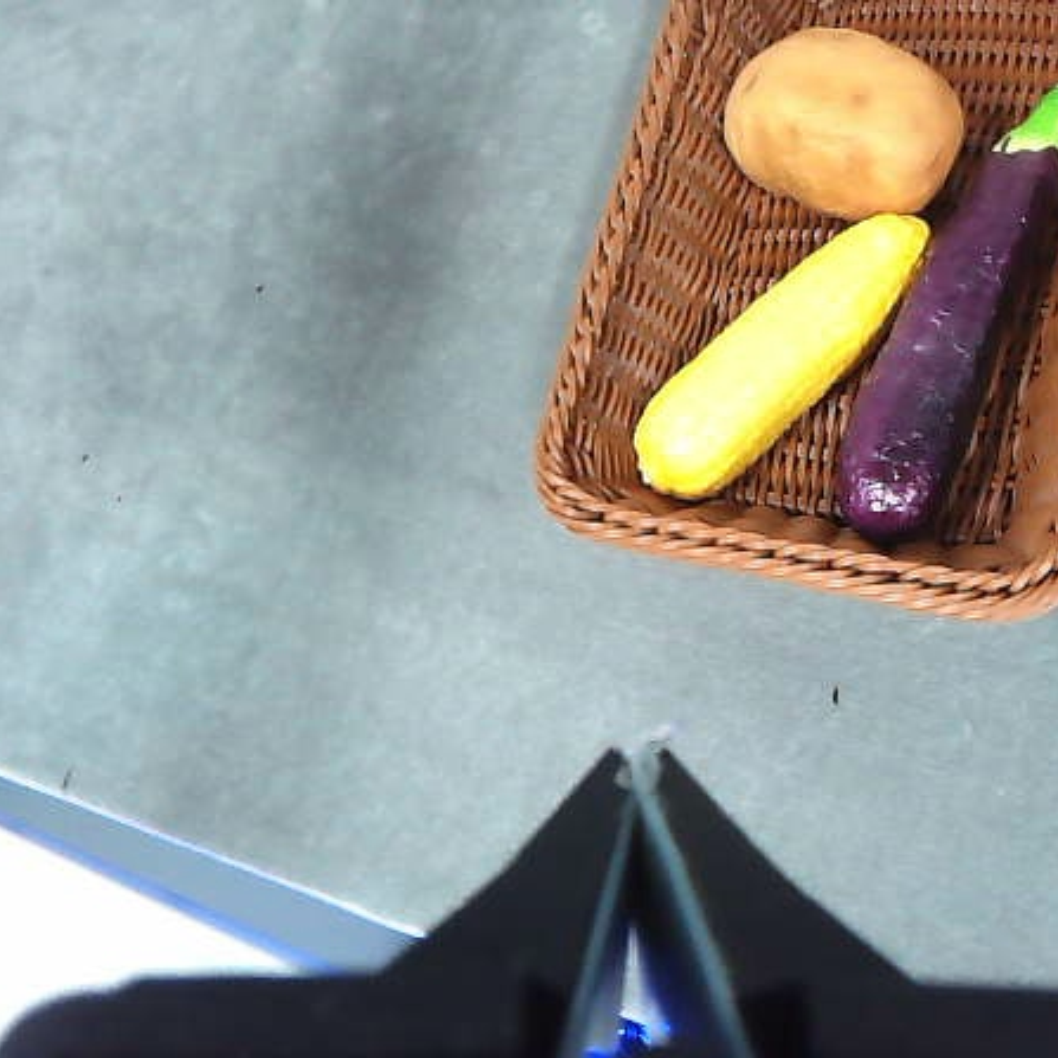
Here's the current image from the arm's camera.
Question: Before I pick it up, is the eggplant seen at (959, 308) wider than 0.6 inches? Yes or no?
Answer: yes

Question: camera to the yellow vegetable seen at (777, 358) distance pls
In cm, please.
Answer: approx. 37.0 centimetres

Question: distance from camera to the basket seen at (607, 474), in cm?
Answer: approx. 39.0 centimetres

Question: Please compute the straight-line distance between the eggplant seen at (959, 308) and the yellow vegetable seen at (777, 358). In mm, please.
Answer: approx. 62 millimetres

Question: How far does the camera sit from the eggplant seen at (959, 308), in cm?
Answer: approx. 35.9 centimetres

